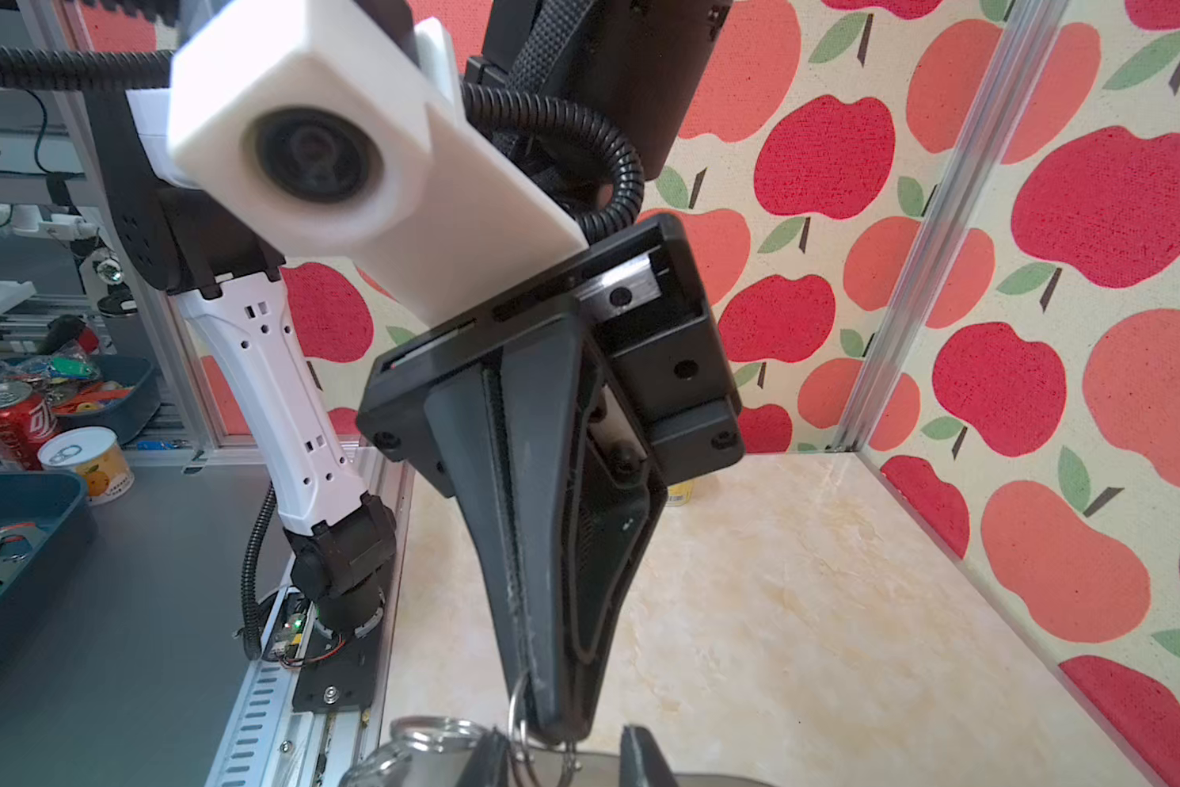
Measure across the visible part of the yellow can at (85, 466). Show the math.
True span ≈ 9.6 cm
Edges: (69, 430), (102, 503)
Apparent span = √((102 − 69)² + (503 − 430)²) = 80 px
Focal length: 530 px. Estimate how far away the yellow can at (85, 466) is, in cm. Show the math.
Depth = focal length × true span / apparent span = 530 × 9.6 / 80 = 63.6 cm
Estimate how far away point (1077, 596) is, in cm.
58.9
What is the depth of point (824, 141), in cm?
66.9
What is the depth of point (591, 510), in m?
0.149
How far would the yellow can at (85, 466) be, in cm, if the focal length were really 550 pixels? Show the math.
Depth = focal length × true span / apparent span = 550 × 9.6 / 80 = 66.0 cm
